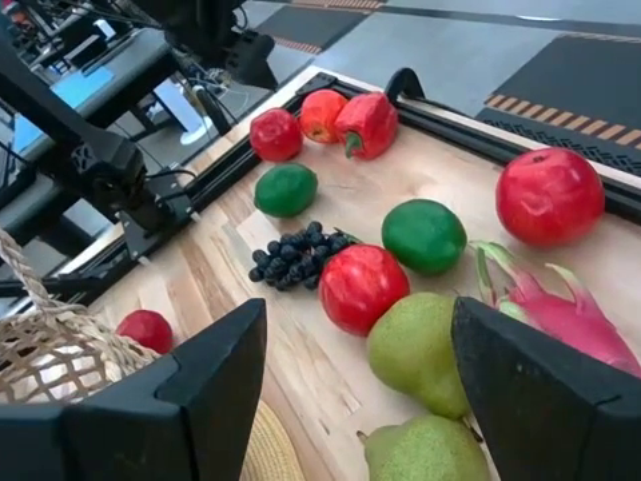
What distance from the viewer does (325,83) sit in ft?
2.446

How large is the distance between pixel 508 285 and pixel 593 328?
7.7cm

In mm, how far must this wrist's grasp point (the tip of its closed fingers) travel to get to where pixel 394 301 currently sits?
262

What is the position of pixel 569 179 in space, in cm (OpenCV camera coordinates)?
(19.3, -4.7, 33.3)

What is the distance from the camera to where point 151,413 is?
54 millimetres

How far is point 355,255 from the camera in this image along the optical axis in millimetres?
382

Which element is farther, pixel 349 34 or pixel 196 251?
pixel 349 34

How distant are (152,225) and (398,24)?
9.021ft

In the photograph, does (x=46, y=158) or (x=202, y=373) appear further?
(x=46, y=158)

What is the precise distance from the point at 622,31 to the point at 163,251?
2.078 metres

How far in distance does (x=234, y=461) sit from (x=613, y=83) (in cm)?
202.2

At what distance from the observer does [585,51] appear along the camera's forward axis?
6.011ft

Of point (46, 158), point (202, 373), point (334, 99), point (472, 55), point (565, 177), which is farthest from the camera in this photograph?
point (472, 55)

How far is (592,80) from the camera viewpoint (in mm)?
1695

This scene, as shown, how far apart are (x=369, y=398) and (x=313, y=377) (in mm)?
64

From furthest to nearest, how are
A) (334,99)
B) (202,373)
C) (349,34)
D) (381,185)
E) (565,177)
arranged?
(349,34) > (334,99) > (381,185) > (565,177) > (202,373)

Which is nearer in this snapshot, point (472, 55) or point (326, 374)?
point (326, 374)

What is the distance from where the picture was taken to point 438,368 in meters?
0.311

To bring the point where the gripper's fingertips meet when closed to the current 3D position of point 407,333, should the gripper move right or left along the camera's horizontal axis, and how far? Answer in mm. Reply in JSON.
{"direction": "right", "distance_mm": 54}

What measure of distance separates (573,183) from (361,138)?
0.280 m

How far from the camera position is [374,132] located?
555 mm

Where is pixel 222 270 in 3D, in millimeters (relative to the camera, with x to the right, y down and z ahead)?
(-132, 41, 586)

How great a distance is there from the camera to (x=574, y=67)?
5.901 ft

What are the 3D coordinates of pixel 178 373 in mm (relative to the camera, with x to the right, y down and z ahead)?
(-22, 21, 67)

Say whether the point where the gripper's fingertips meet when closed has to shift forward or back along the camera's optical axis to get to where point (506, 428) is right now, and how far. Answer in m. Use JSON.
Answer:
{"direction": "back", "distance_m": 0.029}

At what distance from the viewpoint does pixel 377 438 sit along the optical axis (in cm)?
30.1

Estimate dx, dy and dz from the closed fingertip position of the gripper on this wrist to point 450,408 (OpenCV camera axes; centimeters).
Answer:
(8.3, 10.2, 20.3)
